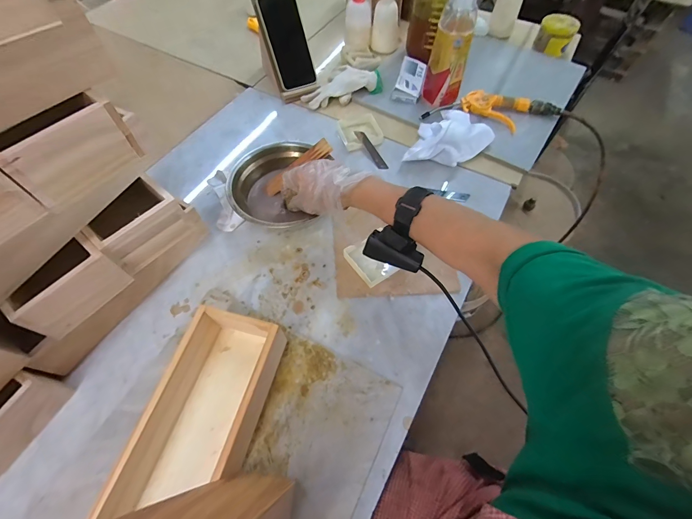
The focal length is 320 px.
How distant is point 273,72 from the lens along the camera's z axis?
2.266ft

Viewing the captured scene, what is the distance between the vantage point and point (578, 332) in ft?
0.734

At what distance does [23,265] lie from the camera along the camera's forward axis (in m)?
0.335

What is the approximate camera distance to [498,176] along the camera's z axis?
1.999ft

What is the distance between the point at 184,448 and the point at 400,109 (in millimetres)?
685

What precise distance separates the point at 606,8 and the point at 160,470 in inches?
117.89

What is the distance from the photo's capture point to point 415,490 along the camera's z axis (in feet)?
1.381

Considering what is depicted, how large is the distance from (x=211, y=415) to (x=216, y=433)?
2.1cm

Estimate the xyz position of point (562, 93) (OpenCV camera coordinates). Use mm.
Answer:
(495, -380, 736)

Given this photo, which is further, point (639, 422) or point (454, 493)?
point (454, 493)

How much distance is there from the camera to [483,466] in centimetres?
46.1

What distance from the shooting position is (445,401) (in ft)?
3.389

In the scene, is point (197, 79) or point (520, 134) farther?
point (197, 79)

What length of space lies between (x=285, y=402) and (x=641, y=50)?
9.141 feet

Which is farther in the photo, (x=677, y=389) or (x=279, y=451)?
(x=279, y=451)

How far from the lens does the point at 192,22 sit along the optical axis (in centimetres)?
87.9

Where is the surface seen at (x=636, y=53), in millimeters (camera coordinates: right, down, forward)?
(1788, -1271, 1981)

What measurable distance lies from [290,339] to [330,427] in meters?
0.119

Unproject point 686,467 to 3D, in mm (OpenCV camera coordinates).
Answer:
(156, 96, 148)

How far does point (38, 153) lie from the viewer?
269 mm

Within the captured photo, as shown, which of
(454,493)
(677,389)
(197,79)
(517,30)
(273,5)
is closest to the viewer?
(677,389)

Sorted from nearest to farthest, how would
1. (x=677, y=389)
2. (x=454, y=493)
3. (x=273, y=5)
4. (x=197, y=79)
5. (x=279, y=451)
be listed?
1. (x=677, y=389)
2. (x=279, y=451)
3. (x=454, y=493)
4. (x=273, y=5)
5. (x=197, y=79)

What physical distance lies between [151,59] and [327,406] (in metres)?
0.906
